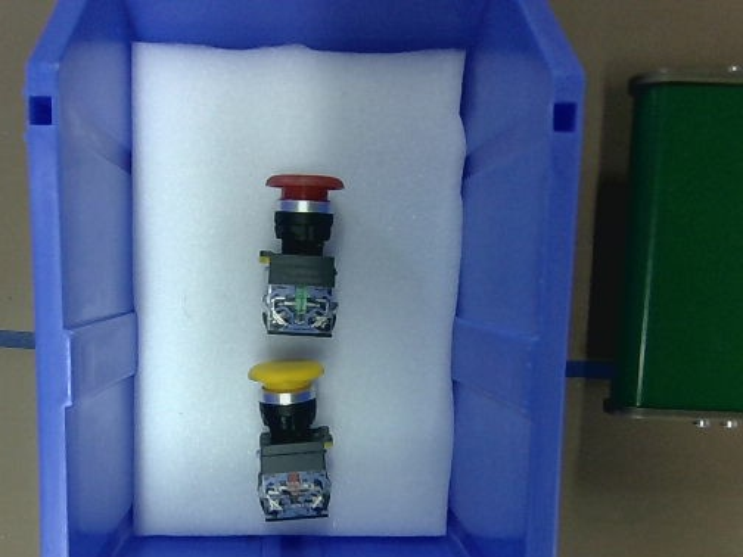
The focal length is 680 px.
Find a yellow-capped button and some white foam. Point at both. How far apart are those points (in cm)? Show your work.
Yellow-capped button: at (279, 376), depth: about 33.8 cm
White foam: at (227, 118), depth: about 35.2 cm
Offset in the image plane: about 13.5 cm
Depth offset = 35.2 - 33.8 = 1.4 cm
Total distance = sqrt(offset in the image plane^2 + depth offset^2) = sqrt(13.5^2 + 1.4^2) = 13.6 cm
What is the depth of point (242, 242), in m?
0.360
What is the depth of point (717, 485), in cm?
40.4
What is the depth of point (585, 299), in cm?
38.9
